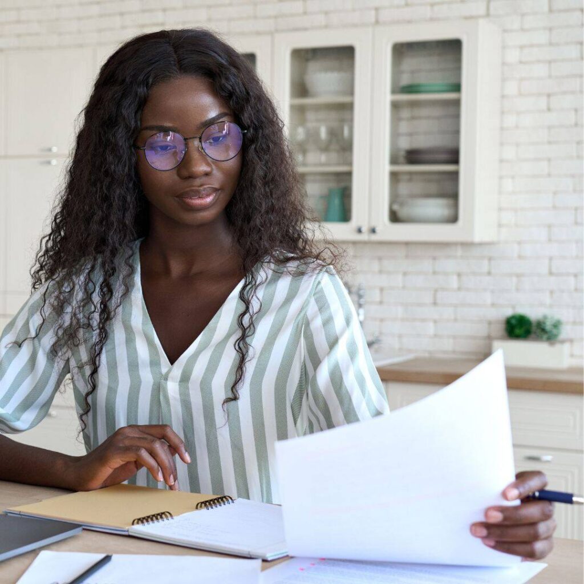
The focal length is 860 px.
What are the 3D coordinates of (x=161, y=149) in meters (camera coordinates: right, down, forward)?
(-0.24, -0.26, 1.58)

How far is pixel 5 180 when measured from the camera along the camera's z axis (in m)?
4.32

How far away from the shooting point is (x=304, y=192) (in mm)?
1924

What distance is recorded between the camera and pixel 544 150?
3.74 m

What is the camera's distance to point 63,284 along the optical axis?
1.74m

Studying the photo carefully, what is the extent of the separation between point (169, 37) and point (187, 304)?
0.51 m

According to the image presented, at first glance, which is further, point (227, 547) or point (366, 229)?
point (366, 229)

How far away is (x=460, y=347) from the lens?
3906 millimetres

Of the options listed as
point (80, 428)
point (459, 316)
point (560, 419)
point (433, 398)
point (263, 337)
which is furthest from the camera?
point (459, 316)

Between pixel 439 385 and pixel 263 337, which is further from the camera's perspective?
pixel 439 385

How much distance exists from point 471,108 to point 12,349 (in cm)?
241

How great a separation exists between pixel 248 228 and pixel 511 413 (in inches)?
77.5

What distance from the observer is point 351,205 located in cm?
376

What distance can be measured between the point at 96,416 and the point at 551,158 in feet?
8.78

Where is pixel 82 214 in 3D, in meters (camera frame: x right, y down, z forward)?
(-0.43, -0.16, 1.76)

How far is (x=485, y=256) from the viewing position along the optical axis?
384 centimetres

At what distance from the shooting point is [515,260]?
12.5 ft

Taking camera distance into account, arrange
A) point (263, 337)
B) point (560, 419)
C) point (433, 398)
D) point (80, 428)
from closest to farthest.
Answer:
1. point (433, 398)
2. point (263, 337)
3. point (80, 428)
4. point (560, 419)

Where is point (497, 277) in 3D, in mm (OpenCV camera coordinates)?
(914, -65, 3828)

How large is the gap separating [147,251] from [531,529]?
102 cm

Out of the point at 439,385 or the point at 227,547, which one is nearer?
the point at 227,547

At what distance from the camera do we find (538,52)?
372 centimetres

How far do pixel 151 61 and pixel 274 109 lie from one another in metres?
0.27
